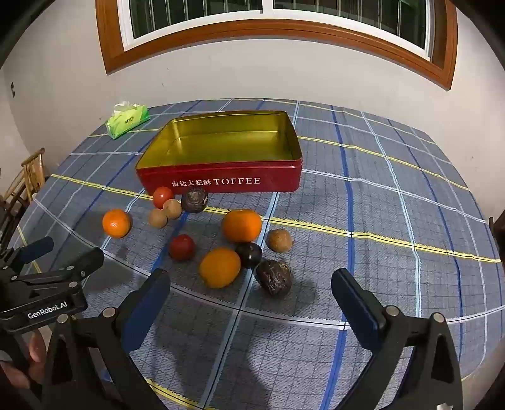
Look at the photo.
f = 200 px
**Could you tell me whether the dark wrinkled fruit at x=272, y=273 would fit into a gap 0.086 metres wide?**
Yes

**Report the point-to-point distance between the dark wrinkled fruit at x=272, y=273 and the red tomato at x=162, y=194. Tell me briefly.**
Roughly 0.174 metres in a straight line.

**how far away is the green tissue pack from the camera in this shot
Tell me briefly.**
Roughly 0.428 metres from the viewpoint.

